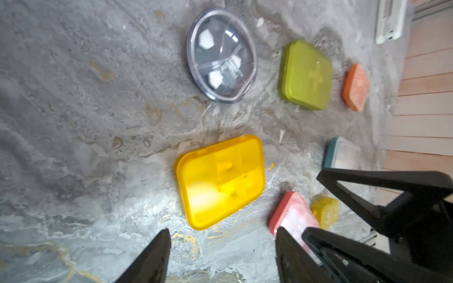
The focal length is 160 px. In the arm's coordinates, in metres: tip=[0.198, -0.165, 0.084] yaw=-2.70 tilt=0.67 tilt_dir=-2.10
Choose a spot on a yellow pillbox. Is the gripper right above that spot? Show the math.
Yellow pillbox: at (220, 181)
Spot straight below the gripper: (190, 201)
Gap right in the picture ≈ 0.030 m
Gap up in the picture ≈ 0.012 m
Picture right, in the arm's axes = (cos(yaw), sin(yaw)) = (cos(-2.70), sin(-2.70)) = (-0.904, -0.427)
Picture up, in the arm's axes = (-sin(yaw), cos(yaw)) = (0.427, -0.904)
Move = gap right * picture right + gap up * picture up = 0.030 * (-0.904, -0.427) + 0.012 * (0.427, -0.904) = (-0.022, -0.024) m
New position = tip + move = (0.198, -0.165) + (-0.022, -0.024) = (0.176, -0.189) m
Length of the move = sqrt((-0.022)^2 + (-0.024)^2) = 0.033 m
Lined up (within 0.02 m)? 0.033 >= 0.02, so no
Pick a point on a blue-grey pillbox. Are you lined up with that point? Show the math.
Blue-grey pillbox: at (341, 152)
Spot straight below the gripper: (190, 201)
Gap right in the picture ≈ 0.286 m
Gap up in the picture ≈ 0.014 m
Picture right, in the arm's axes = (cos(yaw), sin(yaw)) = (cos(-2.70), sin(-2.70)) = (-0.904, -0.427)
Picture up, in the arm's axes = (-sin(yaw), cos(yaw)) = (0.427, -0.904)
Move = gap right * picture right + gap up * picture up = 0.286 * (-0.904, -0.427) + 0.014 * (0.427, -0.904) = (-0.253, -0.135) m
New position = tip + move = (0.198, -0.165) + (-0.253, -0.135) = (-0.055, -0.300) m
Length of the move = sqrt((-0.253)^2 + (-0.135)^2) = 0.287 m
Lined up (within 0.02 m)? 0.287 >= 0.02, so no
